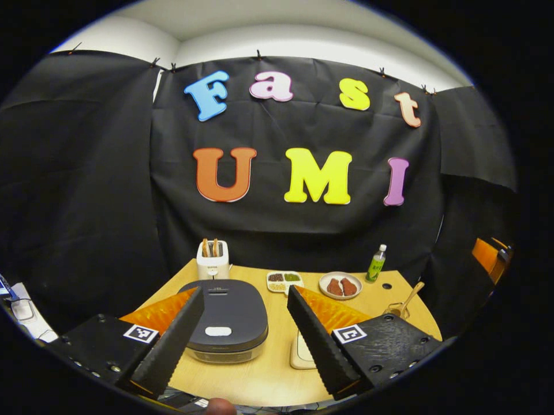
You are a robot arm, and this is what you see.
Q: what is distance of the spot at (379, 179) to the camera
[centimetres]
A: 82.3 centimetres
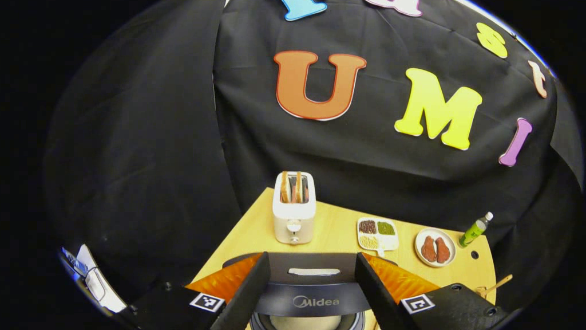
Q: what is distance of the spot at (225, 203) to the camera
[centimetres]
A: 86.6 centimetres
